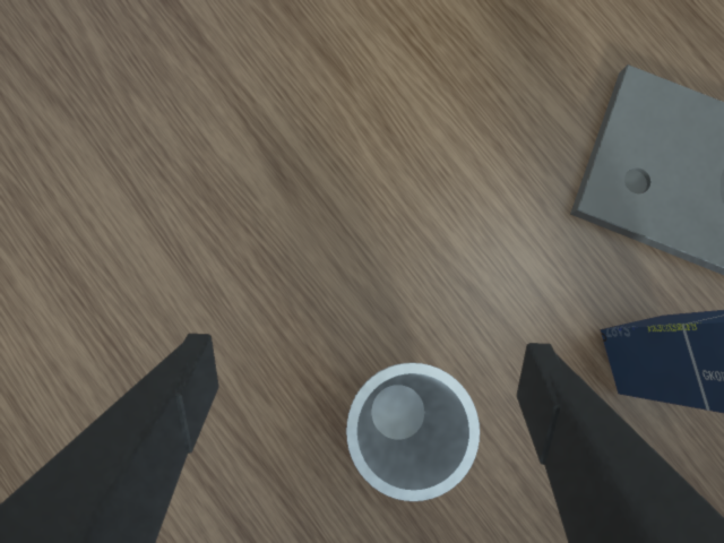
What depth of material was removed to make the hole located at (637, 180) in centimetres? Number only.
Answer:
0.4
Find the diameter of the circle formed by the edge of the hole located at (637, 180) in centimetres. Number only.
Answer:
1.4
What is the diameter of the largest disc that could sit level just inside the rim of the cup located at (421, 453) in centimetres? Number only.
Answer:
4.4
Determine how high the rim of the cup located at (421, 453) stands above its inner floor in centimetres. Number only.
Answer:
5.6
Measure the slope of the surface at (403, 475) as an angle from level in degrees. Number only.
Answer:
84
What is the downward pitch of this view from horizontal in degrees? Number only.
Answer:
82
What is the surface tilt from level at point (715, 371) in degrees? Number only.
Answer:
90
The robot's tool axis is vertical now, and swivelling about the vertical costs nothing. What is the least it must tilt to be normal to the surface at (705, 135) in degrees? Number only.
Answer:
0
